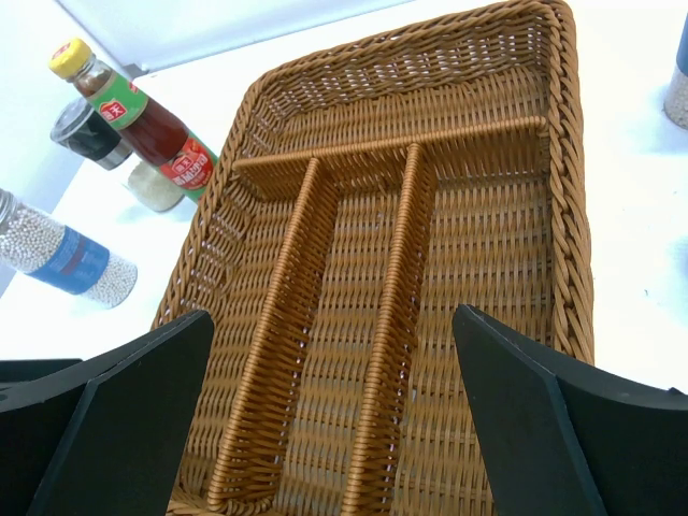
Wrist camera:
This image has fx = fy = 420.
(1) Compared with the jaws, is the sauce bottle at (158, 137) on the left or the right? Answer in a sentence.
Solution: It's left for the sauce bottle at (158, 137).
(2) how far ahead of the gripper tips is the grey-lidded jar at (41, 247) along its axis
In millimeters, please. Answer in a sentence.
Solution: The grey-lidded jar at (41, 247) is 174 mm ahead.
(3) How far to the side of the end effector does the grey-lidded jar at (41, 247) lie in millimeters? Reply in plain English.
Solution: 269 mm left to line up with the grey-lidded jar at (41, 247).
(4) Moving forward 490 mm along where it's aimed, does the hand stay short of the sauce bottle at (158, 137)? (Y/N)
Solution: N
